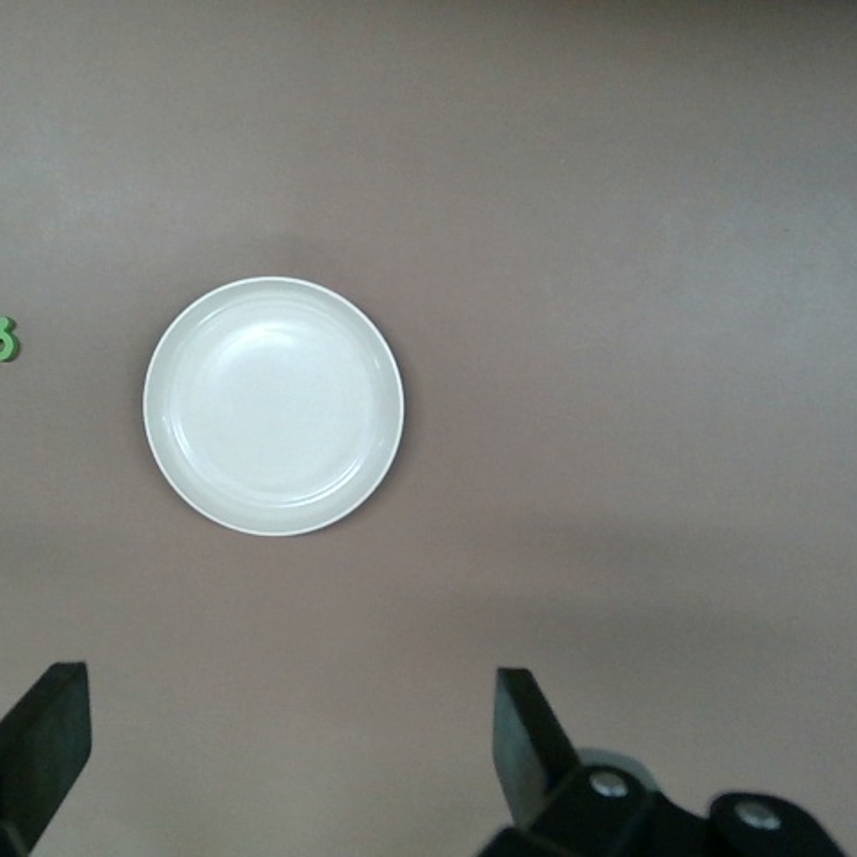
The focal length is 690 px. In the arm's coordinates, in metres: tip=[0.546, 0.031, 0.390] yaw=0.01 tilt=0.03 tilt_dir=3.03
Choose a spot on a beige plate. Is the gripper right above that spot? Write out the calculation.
Beige plate: pixel (274, 406)
Going straight down, the gripper lands at: (339, 451)
Error right in the image: about -0.051 m
Error up in the image: about 0.037 m
Image right, in the arm's axes = (cos(yaw), sin(yaw)) = (cos(0.01), sin(0.01)) = (1.000, 0.010)
Image up, in the arm's axes = (-sin(yaw), cos(yaw)) = (-0.010, 1.000)
Move = error right * image right + error up * image up = -0.051 * (1.000, 0.010) + 0.037 * (-0.010, 1.000) = (-0.051, 0.036) m
Target = tip + move = (0.546, 0.031) + (-0.051, 0.036) = (0.495, 0.067) m
Distance to move = sqrt((-0.051)^2 + 0.036^2) = 0.062 m
Lined up (within 0.02 m)? 0.062 >= 0.02, so no
